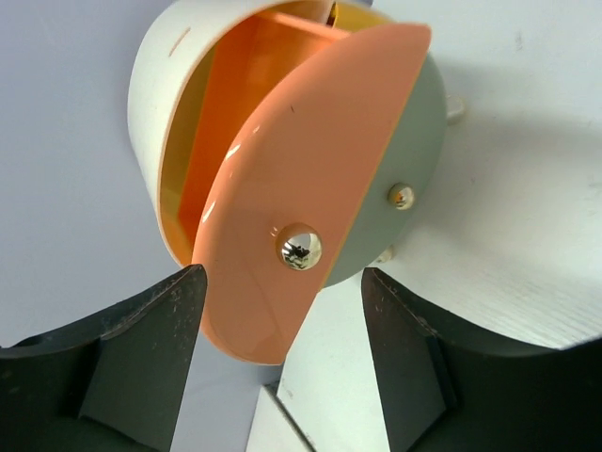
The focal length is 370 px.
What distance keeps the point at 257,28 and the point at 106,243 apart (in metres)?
0.308

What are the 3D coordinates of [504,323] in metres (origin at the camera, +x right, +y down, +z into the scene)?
(0.168, 0.074, 0.295)

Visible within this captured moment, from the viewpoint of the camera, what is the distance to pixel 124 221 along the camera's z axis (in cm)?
42.4

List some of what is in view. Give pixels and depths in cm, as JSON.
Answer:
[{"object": "gold knob", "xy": [299, 247], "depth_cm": 18.5}, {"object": "swung-open orange door", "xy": [310, 160], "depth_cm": 17.6}]

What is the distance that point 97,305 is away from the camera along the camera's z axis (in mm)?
438

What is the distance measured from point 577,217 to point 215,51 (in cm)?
27.3

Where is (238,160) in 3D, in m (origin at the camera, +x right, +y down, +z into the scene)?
(-0.026, -0.032, 0.163)

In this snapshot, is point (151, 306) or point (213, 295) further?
point (213, 295)

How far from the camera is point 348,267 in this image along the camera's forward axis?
35.8 cm

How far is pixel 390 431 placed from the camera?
0.109m

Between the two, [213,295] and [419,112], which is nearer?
[213,295]

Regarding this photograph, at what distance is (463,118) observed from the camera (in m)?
0.330

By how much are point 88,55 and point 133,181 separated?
13.1 centimetres

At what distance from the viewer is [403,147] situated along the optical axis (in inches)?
11.83

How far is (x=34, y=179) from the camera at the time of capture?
36.3 centimetres

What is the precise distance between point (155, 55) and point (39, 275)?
0.279 meters

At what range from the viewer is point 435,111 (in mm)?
302

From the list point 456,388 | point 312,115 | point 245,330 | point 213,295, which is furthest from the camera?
point 245,330
